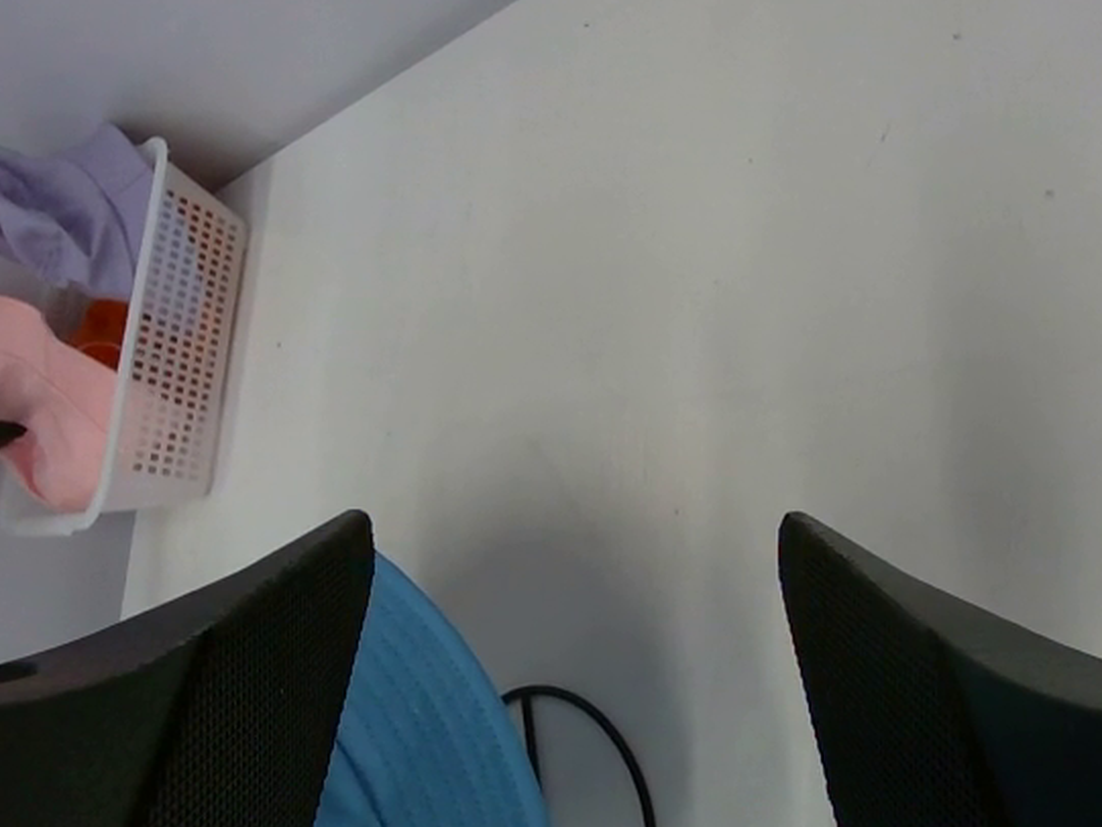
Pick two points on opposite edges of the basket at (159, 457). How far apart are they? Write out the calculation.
Physical span ≈ 31.3 cm
Edges: (89, 527), (222, 205)
Span in the image = sqrt((222 - 89)^2 + (527 - 205)^2) = 348 px
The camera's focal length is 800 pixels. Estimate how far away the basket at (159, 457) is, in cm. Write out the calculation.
Distance from the camera = focal length * physical span / span in the image = 800 * 31.3 / 348 = 72.0 cm
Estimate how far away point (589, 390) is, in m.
0.45
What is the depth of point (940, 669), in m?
0.08
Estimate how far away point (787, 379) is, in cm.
37.4
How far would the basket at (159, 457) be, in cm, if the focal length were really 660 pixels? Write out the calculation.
Distance from the camera = focal length * physical span / span in the image = 660 * 31.3 / 348 = 59.4 cm
